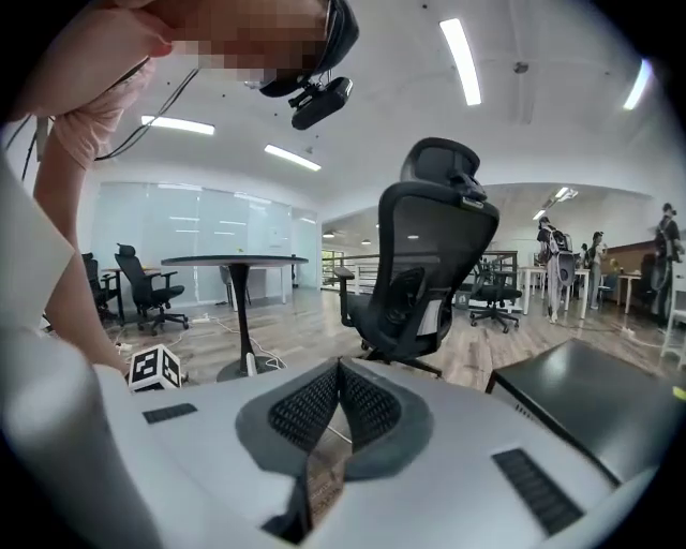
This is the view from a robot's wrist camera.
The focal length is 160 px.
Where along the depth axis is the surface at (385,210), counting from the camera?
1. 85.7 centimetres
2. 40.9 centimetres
2
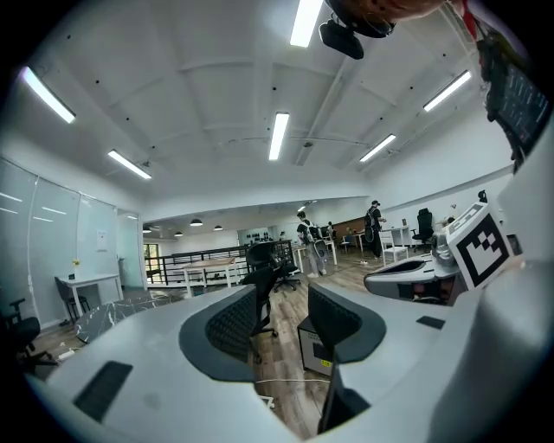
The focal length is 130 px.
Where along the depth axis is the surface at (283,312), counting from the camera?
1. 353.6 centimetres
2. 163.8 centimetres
2
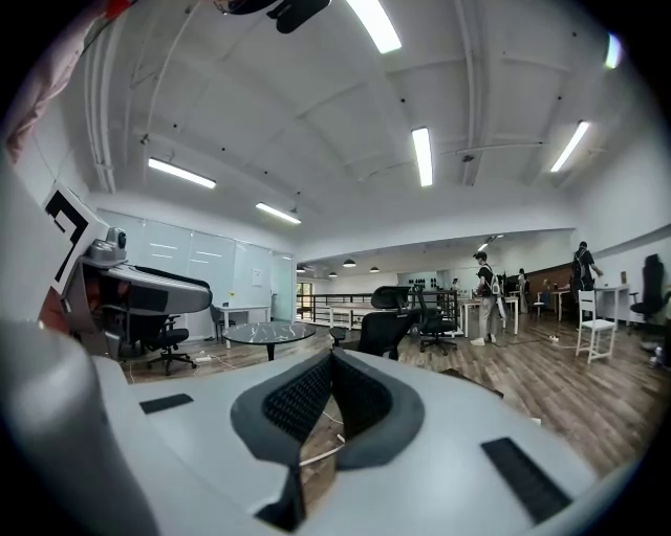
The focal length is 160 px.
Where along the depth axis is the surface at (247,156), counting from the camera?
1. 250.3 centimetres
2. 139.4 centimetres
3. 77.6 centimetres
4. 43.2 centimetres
1
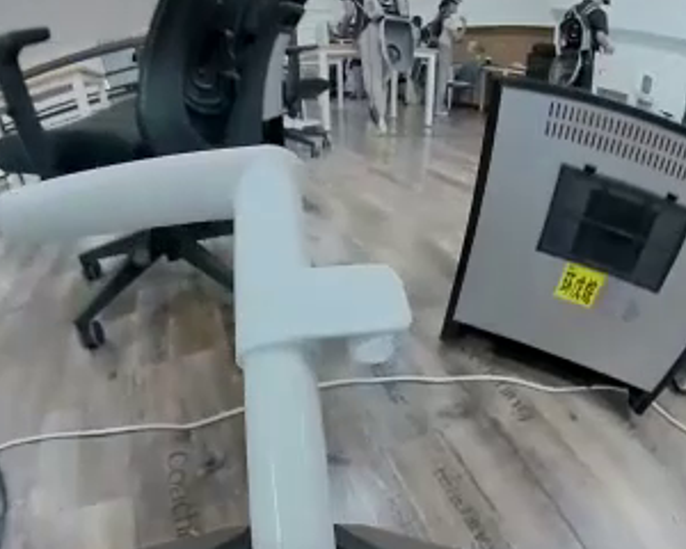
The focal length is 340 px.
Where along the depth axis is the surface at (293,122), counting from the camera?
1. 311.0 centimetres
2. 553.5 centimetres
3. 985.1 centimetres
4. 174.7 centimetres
1
